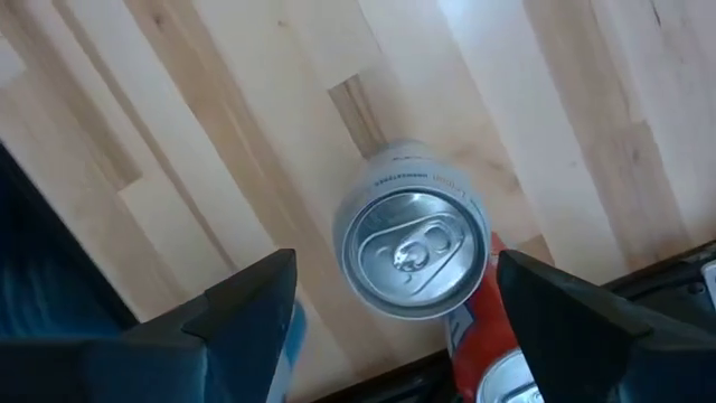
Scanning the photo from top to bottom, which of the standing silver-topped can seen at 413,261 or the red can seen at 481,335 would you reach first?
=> The standing silver-topped can.
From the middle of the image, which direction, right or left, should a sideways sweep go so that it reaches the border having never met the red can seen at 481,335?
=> Left.
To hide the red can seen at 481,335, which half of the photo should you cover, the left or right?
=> Right.
